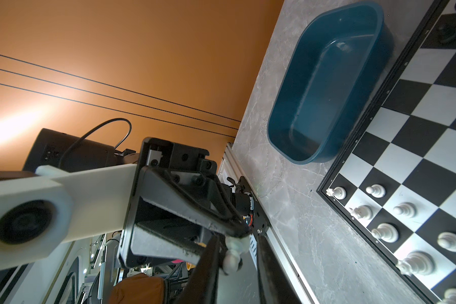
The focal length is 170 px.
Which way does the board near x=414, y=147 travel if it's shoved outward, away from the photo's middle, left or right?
Right
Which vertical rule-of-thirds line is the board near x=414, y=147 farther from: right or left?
Left
